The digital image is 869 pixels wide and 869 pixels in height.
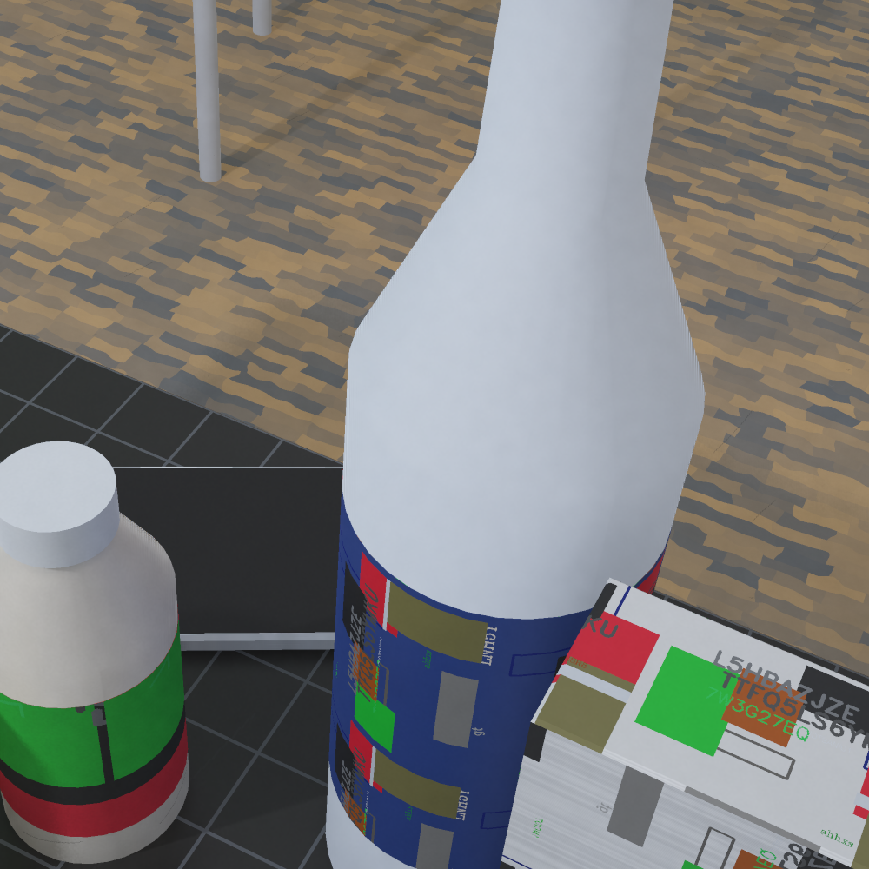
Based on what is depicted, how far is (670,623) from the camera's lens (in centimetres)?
27.9

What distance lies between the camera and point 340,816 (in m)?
0.410

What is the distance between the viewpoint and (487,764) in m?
0.354

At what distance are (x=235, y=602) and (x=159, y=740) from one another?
3.49 inches

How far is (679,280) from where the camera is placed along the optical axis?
74.24 inches

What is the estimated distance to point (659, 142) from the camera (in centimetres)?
210.6

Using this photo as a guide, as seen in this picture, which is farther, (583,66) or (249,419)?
(249,419)

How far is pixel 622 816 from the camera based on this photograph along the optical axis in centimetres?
26.7

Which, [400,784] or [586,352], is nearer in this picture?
[586,352]

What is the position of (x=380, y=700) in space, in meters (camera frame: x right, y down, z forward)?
(-0.013, 0.063, 0.354)

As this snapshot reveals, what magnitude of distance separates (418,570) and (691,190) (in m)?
1.786

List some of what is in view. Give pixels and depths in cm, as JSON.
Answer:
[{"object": "bottle", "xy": [85, 662], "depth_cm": 36.8}]

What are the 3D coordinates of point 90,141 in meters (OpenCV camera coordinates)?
(-0.461, -0.393, 2.002)

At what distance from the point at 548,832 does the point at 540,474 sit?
0.067m

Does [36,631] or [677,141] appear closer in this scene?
[36,631]

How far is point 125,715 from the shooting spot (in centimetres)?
38.7

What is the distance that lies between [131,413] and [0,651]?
20.4 cm

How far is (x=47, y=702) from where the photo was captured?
1.228 ft
